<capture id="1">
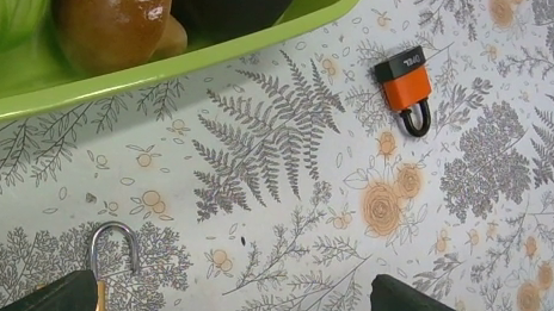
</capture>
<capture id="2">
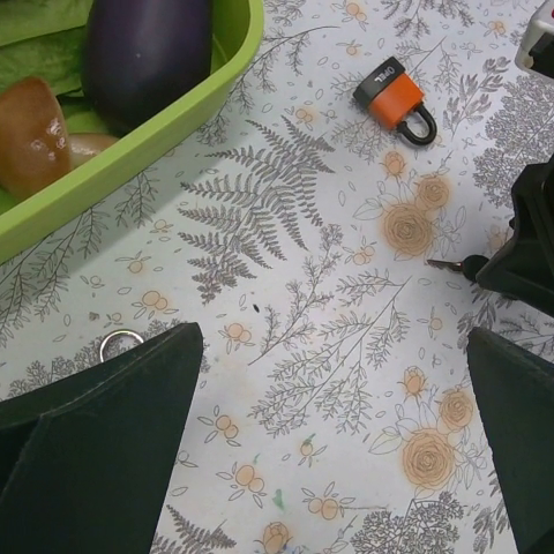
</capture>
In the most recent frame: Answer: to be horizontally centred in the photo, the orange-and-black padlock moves left.
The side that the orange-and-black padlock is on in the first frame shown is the right.
